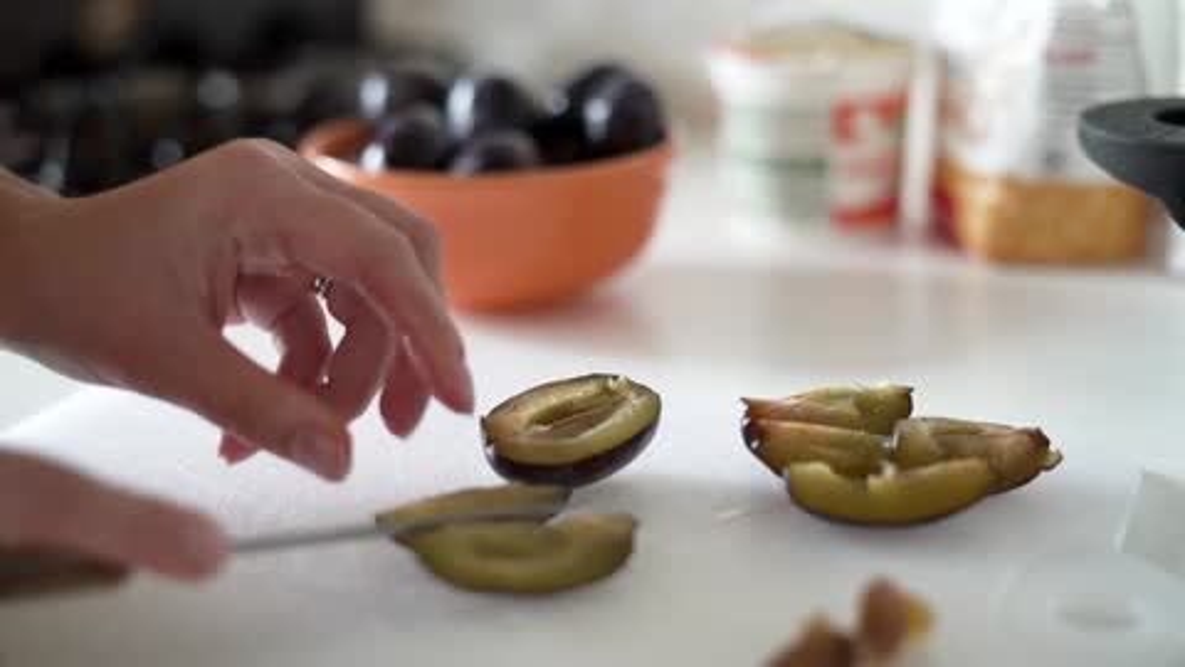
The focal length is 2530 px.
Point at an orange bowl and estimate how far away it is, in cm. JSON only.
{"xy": [517, 218], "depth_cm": 120.1}
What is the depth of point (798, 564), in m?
0.97
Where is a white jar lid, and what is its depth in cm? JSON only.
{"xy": [808, 62], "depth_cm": 129.7}
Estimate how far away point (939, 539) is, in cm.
98.2
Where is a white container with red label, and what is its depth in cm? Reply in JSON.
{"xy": [815, 124], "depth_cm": 129.9}
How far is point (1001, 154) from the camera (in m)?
1.27
